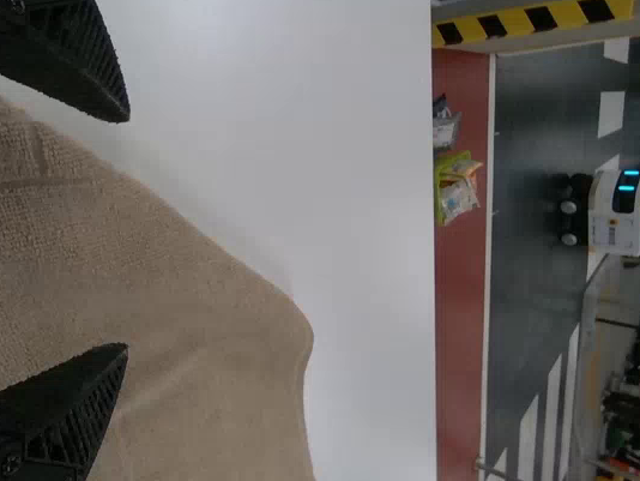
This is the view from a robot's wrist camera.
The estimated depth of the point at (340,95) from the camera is 16 inches.
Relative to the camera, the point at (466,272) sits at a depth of 112 inches.
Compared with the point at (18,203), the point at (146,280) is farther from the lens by 2 inches.
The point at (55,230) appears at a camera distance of 9 inches.
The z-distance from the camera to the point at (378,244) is 19 inches.
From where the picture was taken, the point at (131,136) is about 10 inches away.
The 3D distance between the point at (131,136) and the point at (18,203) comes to 3 inches.
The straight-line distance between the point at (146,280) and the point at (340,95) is 9 inches.
